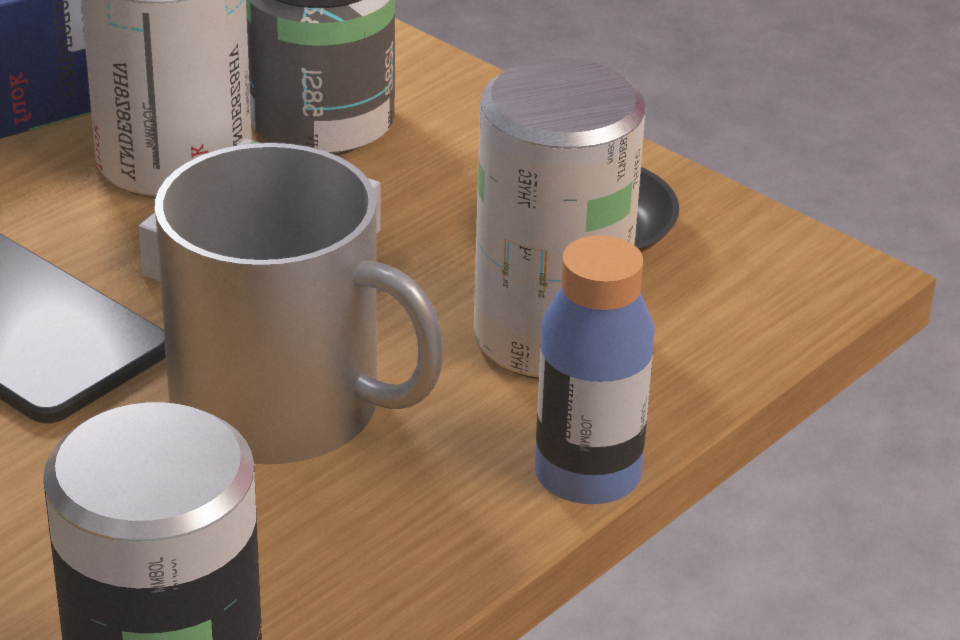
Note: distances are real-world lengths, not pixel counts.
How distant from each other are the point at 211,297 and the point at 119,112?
0.199m

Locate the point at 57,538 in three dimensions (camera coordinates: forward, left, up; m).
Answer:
(0.701, 0.132, -0.068)

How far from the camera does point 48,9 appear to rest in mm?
1061

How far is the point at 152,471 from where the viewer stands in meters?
0.702

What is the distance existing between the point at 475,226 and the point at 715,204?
4.53 inches

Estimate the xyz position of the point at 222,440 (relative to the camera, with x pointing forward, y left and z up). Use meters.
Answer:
(0.715, 0.082, -0.038)

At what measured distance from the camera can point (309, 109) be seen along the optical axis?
1058 mm

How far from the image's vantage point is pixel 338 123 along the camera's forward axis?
106.4 centimetres

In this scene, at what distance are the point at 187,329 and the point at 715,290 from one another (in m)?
0.254

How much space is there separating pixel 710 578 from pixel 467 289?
1.012 m

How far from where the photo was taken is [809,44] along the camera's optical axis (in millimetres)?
2723

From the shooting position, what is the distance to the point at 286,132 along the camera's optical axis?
1.069 meters

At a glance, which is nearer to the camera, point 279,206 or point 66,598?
point 66,598

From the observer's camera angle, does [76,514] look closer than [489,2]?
Yes

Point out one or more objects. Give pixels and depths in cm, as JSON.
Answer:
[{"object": "mug", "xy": [286, 314], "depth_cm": 85.2}]

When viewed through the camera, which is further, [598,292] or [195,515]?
[598,292]

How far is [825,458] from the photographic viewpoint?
2.091m

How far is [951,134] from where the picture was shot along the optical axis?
8.409 ft
